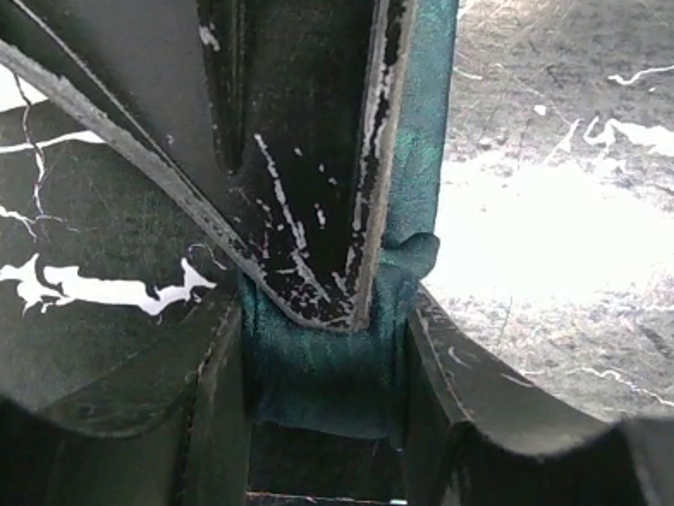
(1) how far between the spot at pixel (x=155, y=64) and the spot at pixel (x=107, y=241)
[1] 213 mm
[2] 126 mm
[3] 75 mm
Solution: [3]
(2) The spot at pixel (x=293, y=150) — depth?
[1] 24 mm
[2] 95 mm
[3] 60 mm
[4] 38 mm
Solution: [2]
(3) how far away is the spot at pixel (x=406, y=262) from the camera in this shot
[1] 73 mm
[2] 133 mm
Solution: [2]
